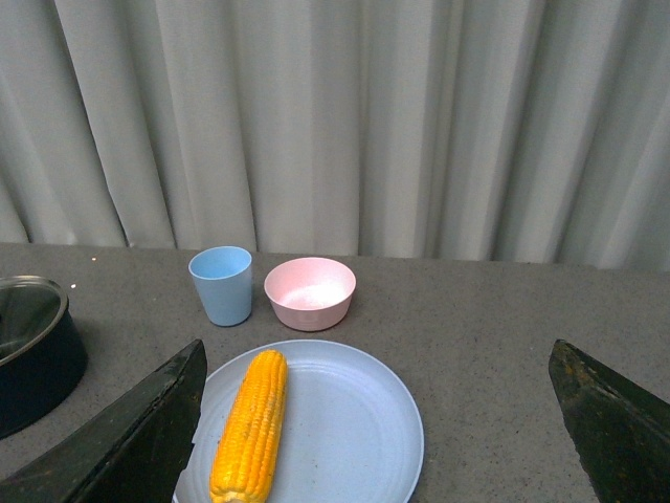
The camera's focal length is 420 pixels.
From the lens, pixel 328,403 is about 16.9 inches away.
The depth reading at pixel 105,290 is 24.4 inches.
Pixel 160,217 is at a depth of 27.6 inches.
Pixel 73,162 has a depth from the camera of 25.3 inches.
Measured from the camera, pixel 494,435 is 15.8 inches away.
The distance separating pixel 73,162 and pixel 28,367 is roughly 14.6 inches.
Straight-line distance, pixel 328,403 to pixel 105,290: 15.8 inches.
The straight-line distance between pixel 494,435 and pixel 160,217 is 23.2 inches.
